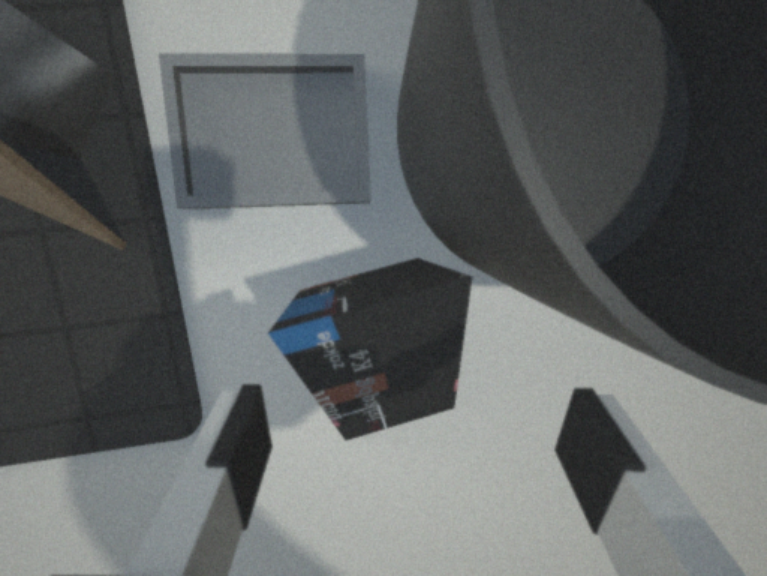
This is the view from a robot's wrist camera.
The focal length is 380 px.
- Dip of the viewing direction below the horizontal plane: 80 degrees
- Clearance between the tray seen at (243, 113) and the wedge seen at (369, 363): 3.9 centimetres
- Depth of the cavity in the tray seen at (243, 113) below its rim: 0.9 centimetres
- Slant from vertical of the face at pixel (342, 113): 90 degrees
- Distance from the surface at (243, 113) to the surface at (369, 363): 15.2 centimetres
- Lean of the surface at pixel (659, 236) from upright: 5 degrees
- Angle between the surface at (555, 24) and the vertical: 90 degrees
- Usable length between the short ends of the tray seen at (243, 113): 9.2 centimetres
